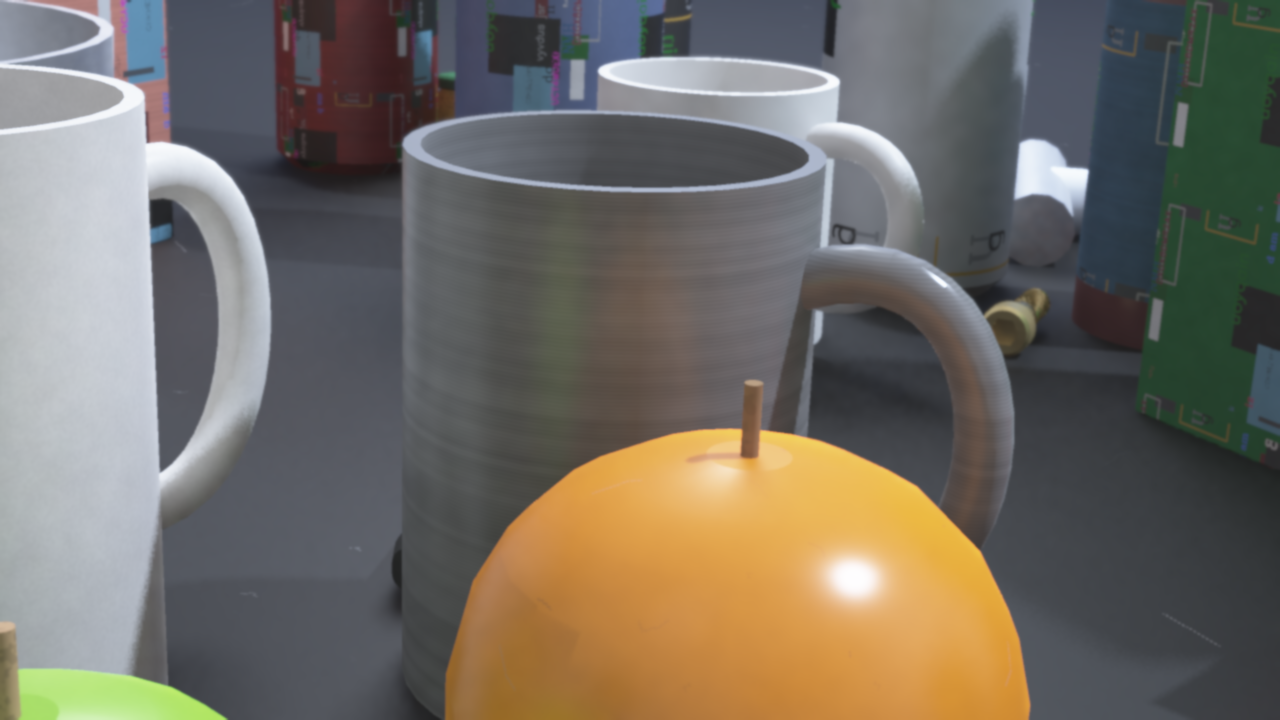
1. Judging from the image, how far is the mug near column 104, row 368 from the surface at column 787, row 690?
129 mm
2. How far into the scene is the surface at column 739, row 534, counting from the camera?
228 mm
3. For this image, determine the depth of the mug near column 104, row 368.
288 mm
4. distance from camera to the surface at column 620, row 197?
285 mm
